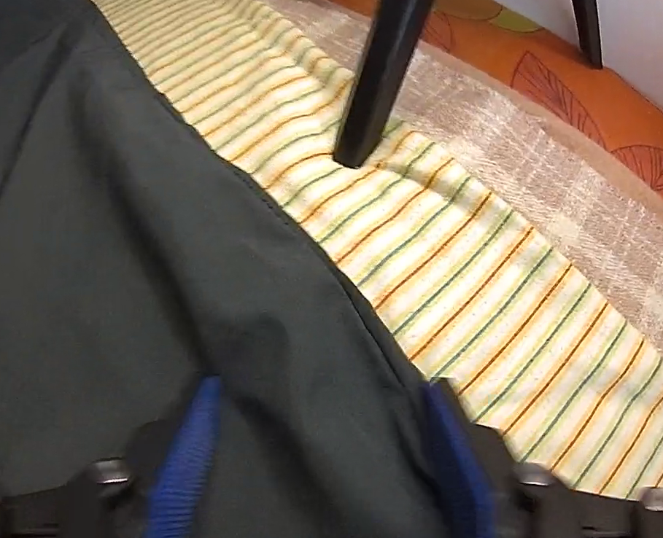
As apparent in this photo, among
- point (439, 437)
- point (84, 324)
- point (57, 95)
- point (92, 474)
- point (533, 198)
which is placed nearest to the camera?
point (92, 474)

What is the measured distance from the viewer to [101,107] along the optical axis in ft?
0.51

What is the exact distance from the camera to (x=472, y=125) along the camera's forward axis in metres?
0.16

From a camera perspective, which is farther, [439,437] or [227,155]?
[227,155]

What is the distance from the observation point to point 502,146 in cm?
15.3

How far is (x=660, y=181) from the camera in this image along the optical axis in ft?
0.51

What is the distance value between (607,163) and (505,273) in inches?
3.11

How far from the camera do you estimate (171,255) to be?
0.12m

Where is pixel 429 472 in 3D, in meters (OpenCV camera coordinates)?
(0.023, 0.047, 0.096)

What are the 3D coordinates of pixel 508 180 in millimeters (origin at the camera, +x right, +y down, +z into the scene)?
(61, -31, 146)

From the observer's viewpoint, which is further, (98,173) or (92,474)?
(98,173)

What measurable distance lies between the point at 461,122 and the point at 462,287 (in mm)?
68

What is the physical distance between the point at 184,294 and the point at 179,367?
0.02 meters

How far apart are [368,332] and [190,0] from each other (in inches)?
7.68

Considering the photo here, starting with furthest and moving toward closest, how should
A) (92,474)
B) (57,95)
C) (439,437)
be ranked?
(57,95) > (439,437) > (92,474)

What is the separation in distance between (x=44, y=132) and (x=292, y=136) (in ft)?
0.36

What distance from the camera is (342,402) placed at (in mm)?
104

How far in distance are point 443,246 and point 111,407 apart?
0.10 m

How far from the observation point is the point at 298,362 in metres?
0.11

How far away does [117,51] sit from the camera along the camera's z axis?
179mm

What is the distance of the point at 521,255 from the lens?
0.13 metres

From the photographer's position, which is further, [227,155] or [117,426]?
[227,155]

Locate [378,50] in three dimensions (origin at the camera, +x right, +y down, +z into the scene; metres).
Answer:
(0.015, -0.068, 0.130)
